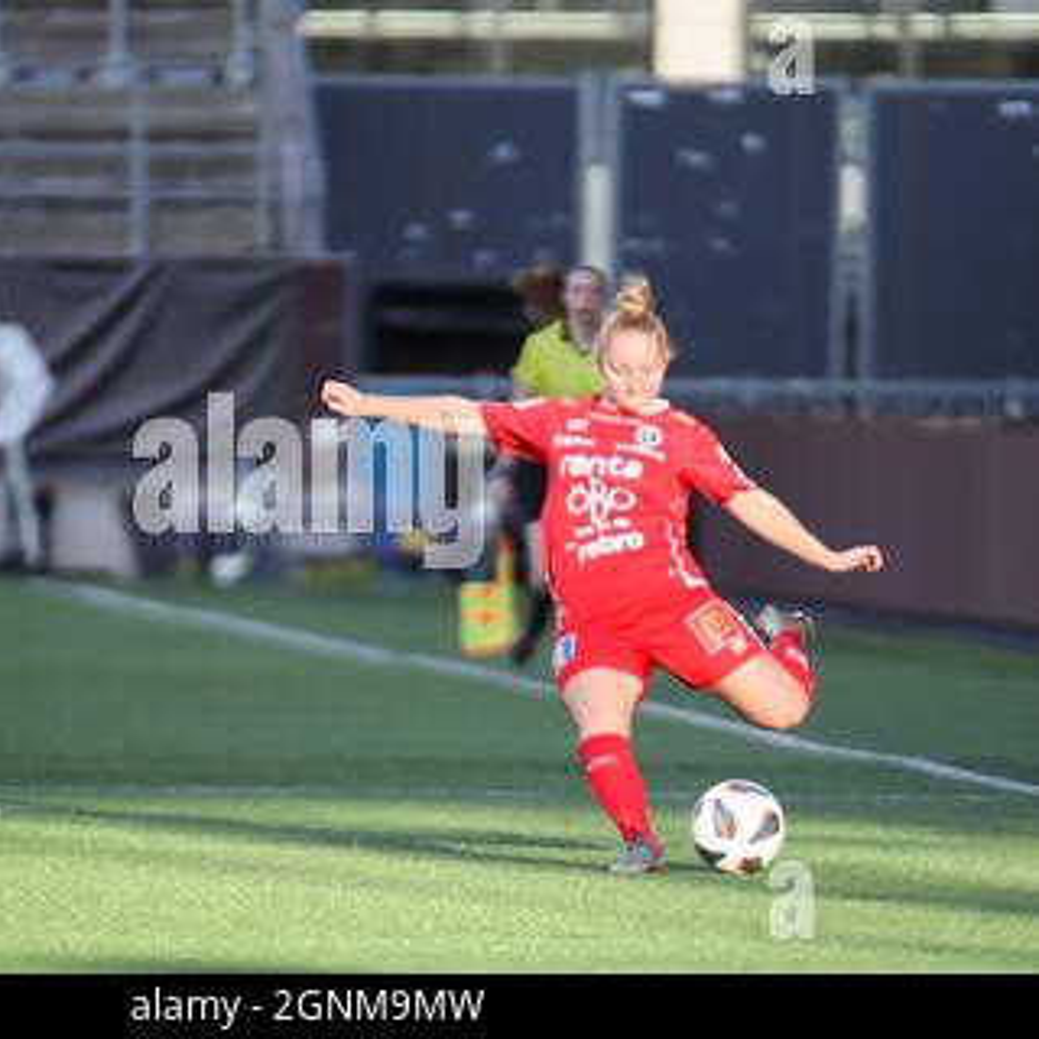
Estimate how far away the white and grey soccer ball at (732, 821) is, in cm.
1193.0
